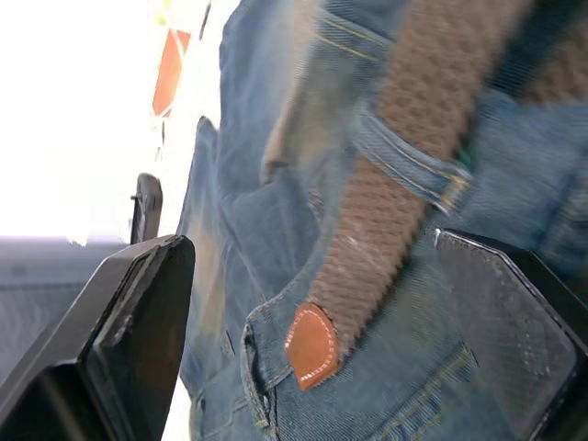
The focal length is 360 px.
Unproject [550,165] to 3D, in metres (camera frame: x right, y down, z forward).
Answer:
(0.059, -0.012, 0.082)

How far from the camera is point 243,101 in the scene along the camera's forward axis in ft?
0.882

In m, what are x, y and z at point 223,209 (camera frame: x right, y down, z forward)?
(-0.049, -0.005, 0.255)

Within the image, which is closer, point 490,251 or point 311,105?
point 490,251

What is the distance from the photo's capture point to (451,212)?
0.100 meters

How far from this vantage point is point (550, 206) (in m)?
0.082

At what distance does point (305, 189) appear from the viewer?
173mm

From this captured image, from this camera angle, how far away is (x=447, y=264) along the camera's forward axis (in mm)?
92

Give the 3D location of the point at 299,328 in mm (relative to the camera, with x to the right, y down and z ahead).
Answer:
(3, 46, 150)

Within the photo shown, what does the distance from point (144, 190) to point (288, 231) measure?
1.522ft

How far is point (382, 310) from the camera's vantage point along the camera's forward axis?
4.73 inches

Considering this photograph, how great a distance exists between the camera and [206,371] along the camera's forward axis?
0.989 ft

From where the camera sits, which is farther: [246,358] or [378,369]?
[246,358]

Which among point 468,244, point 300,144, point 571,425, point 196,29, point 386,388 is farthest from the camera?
point 196,29

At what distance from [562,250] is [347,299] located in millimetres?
67

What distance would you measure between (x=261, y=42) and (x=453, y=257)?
8.77 inches

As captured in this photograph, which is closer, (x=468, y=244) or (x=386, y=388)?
(x=468, y=244)

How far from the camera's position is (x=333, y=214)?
0.450ft

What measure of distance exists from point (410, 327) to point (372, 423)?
4.0 cm

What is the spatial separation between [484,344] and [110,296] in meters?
0.077

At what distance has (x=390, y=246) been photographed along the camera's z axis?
11.2cm

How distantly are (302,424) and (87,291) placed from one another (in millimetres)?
119

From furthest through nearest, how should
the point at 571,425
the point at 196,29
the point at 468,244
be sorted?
1. the point at 196,29
2. the point at 468,244
3. the point at 571,425
